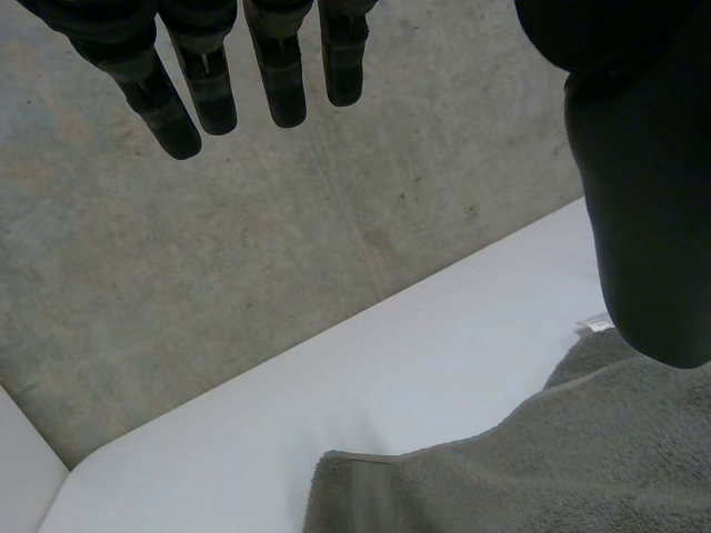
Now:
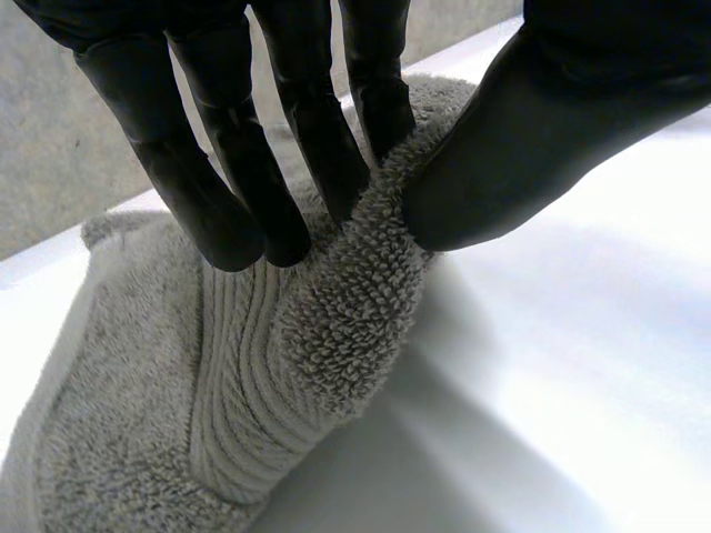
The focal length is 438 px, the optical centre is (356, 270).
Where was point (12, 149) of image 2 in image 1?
[199, 312]
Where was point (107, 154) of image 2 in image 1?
[271, 312]
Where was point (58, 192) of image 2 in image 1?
[228, 347]
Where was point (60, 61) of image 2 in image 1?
[244, 239]
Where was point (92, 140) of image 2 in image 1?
[261, 301]
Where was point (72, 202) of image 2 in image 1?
[238, 355]
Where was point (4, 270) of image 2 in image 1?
[182, 423]
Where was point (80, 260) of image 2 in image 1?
[252, 432]
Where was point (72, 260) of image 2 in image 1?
[245, 430]
